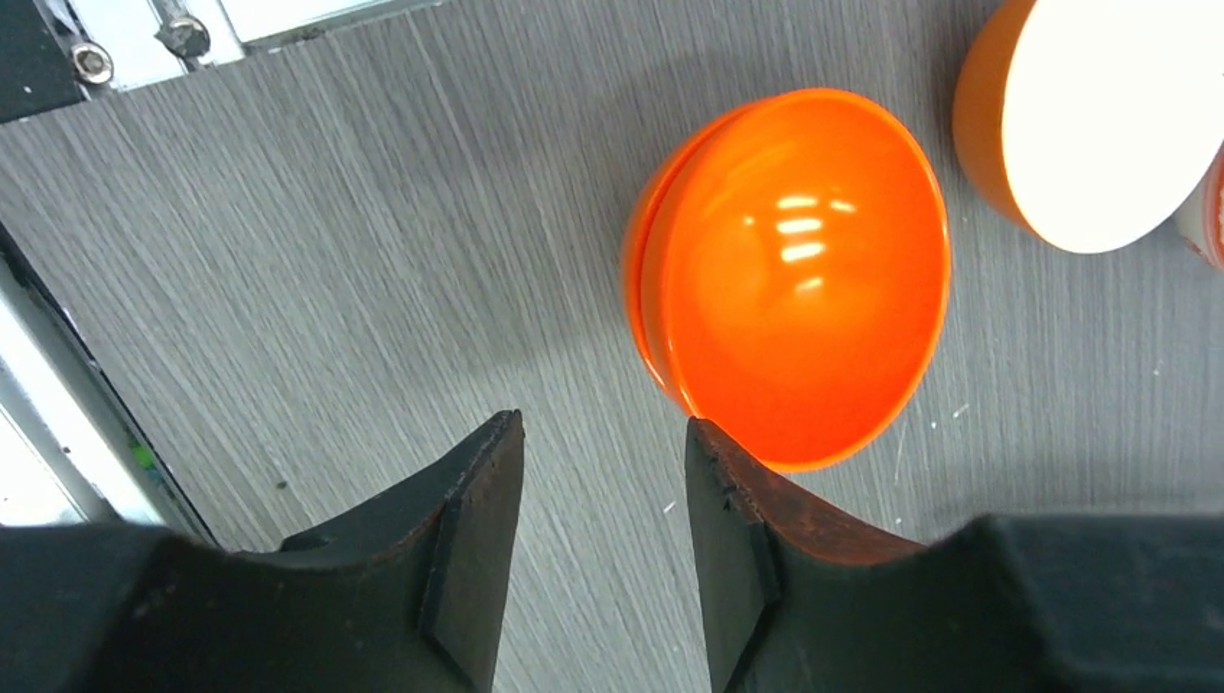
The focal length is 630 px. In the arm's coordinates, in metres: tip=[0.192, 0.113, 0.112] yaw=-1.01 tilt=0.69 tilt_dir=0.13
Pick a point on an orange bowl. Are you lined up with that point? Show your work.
Orange bowl: pixel (788, 251)
Spot straight below the gripper: (519, 332)
Error right in the image ≈ 0.090 m
Error up in the image ≈ 0.033 m
Image right, in the arm's axes = (cos(yaw), sin(yaw)) = (cos(-1.01), sin(-1.01)) = (0.532, -0.847)
Image up, in the arm's axes = (-sin(yaw), cos(yaw)) = (0.847, 0.532)
Move = error right × image right + error up × image up = 0.090 × (0.532, -0.847) + 0.033 × (0.847, 0.532) = (0.076, -0.059) m
Target = tip + move = (0.192, 0.113) + (0.076, -0.059) = (0.268, 0.054) m
Length of the move = √(0.076² + (-0.059)²) = 0.096 m
Lined up (within 0.02 m)? 0.096 ≥ 0.02, so no
